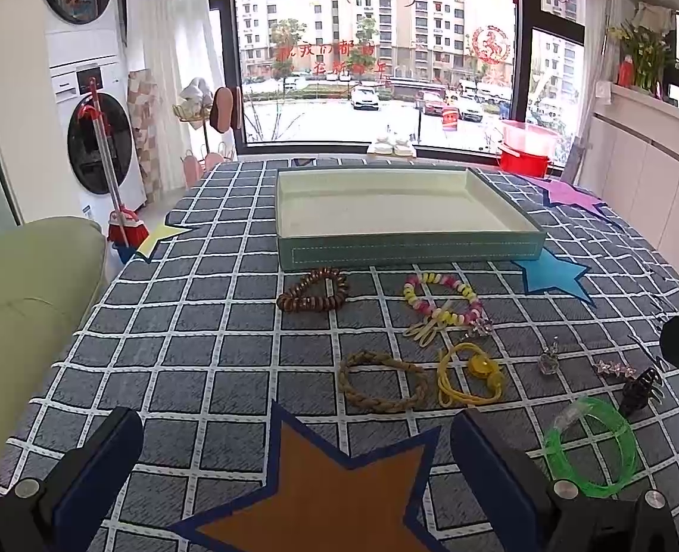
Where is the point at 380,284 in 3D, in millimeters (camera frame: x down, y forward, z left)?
(7, 326, -36)

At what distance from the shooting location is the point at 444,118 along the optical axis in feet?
6.817

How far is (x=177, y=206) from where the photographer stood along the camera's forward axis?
1.533 ft

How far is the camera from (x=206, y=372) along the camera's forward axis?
0.235 metres

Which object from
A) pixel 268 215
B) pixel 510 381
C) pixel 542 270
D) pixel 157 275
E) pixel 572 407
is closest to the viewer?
pixel 572 407

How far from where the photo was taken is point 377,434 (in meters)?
0.202

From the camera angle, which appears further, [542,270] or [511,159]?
[511,159]

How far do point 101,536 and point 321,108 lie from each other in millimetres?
2270

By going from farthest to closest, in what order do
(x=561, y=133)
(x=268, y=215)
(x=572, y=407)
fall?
1. (x=561, y=133)
2. (x=268, y=215)
3. (x=572, y=407)

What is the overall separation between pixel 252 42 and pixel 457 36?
1202mm

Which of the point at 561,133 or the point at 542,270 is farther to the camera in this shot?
the point at 561,133

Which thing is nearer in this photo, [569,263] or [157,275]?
[157,275]

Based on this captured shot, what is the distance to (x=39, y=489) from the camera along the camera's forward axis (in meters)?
0.050

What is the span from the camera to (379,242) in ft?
1.097

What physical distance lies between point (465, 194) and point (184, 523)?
1.727 ft

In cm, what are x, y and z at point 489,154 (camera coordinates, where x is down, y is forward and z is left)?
(-77.1, 211.2, -96.1)

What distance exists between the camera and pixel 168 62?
1627mm

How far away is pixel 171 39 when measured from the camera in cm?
156.7

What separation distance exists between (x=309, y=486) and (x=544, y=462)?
0.145m

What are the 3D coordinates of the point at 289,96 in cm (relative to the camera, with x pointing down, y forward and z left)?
(-109.5, 203.1, 27.3)

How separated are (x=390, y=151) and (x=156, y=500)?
79.64 inches

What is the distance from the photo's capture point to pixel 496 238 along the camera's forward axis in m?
0.351

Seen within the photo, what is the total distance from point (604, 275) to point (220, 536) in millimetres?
459
